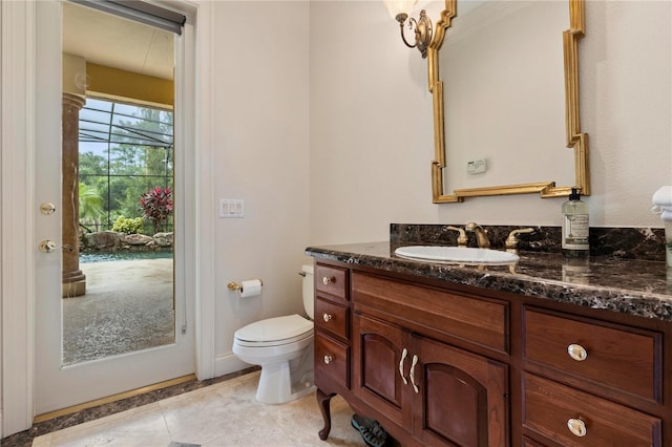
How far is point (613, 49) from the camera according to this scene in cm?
107

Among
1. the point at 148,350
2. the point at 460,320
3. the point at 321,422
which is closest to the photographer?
the point at 460,320

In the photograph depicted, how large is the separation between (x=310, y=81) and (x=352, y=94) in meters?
0.59

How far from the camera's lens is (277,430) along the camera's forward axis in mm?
1571

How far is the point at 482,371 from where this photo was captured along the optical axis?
2.76ft

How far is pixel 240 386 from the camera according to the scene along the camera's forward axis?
199cm

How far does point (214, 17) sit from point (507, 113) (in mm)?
1881

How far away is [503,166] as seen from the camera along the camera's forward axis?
138cm

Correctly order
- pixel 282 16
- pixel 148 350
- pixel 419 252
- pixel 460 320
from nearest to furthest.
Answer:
pixel 460 320
pixel 419 252
pixel 148 350
pixel 282 16

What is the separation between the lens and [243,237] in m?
2.23

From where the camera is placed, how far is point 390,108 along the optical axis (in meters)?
1.87

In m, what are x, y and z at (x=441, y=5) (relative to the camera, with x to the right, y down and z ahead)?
(0.52, -1.07, 1.60)

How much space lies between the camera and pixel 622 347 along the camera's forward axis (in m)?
0.61

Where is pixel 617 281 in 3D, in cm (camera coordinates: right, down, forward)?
(59, 12, 68)

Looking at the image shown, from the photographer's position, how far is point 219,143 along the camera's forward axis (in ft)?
6.98

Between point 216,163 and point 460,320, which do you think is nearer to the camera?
point 460,320

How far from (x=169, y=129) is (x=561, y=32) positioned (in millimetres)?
2111

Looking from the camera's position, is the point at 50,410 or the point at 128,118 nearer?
the point at 50,410

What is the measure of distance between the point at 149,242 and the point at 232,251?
19.8 inches

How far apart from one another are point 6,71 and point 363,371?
7.01ft

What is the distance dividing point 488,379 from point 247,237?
1770 mm

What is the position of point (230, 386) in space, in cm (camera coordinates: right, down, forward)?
(-65, 100, 199)

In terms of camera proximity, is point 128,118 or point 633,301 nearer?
point 633,301
